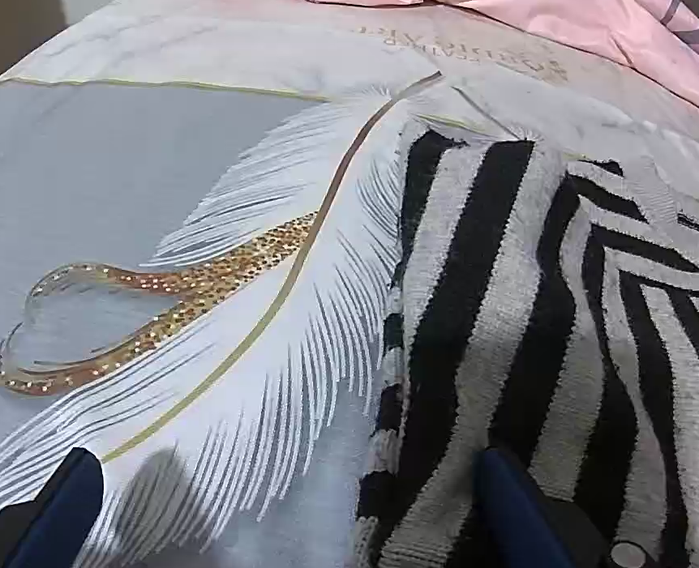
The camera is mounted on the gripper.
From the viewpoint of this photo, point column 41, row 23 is 75.8 centimeters away.
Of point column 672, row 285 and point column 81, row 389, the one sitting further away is point column 672, row 285.
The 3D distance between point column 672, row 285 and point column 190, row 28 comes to 37.8 centimeters.
